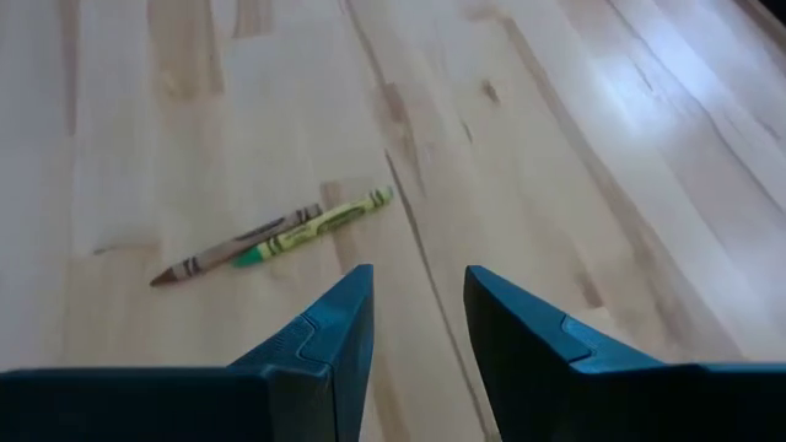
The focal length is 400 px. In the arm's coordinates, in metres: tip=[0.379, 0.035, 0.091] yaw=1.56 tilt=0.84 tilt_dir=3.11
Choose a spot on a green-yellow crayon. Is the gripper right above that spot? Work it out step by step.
Green-yellow crayon: pixel (317, 227)
Going straight down, the gripper lands at: (409, 351)
Error right in the image: about -0.050 m
Error up in the image: about 0.064 m
Image right, in the arm's axes = (cos(yaw), sin(yaw)) = (cos(1.56), sin(1.56)) = (0.011, 1.000)
Image up, in the arm's axes = (-sin(yaw), cos(yaw)) = (-1.000, 0.011)
Move = error right * image right + error up * image up = -0.050 * (0.011, 1.000) + 0.064 * (-1.000, 0.011) = (-0.065, -0.049) m
Target = tip + move = (0.379, 0.035) + (-0.065, -0.049) = (0.314, -0.014) m
Distance to move = sqrt((-0.065)^2 + (-0.049)^2) = 0.081 m
Lined up (within 0.02 m)? 0.081 >= 0.02, so no
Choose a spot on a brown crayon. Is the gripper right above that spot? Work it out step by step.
Brown crayon: pixel (219, 255)
Going straight down, the gripper lands at: (409, 351)
Error right in the image: about -0.099 m
Error up in the image: about 0.046 m
Image right, in the arm's axes = (cos(yaw), sin(yaw)) = (cos(1.56), sin(1.56)) = (0.011, 1.000)
Image up, in the arm's axes = (-sin(yaw), cos(yaw)) = (-1.000, 0.011)
Move = error right * image right + error up * image up = -0.099 * (0.011, 1.000) + 0.046 * (-1.000, 0.011) = (-0.047, -0.098) m
Target = tip + move = (0.379, 0.035) + (-0.047, -0.098) = (0.332, -0.063) m
Distance to move = sqrt((-0.047)^2 + (-0.098)^2) = 0.109 m
Lined up (within 0.02 m)? 0.109 >= 0.02, so no
